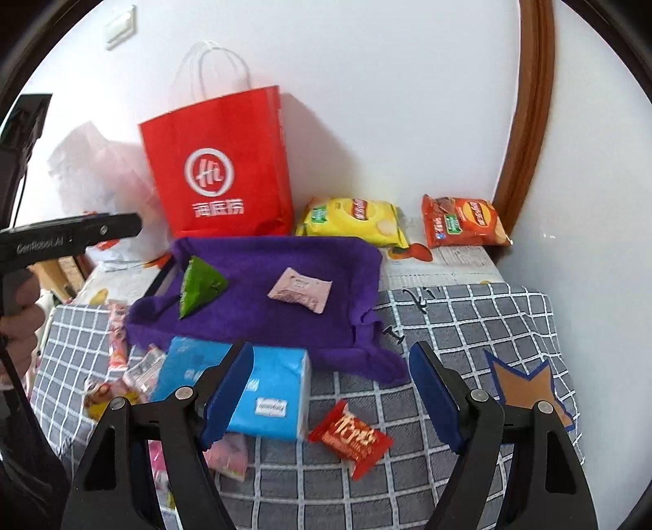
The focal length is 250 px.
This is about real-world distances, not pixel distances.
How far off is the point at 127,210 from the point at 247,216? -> 23.7 cm
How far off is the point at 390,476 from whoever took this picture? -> 18.0 cm
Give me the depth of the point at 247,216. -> 38.7 cm
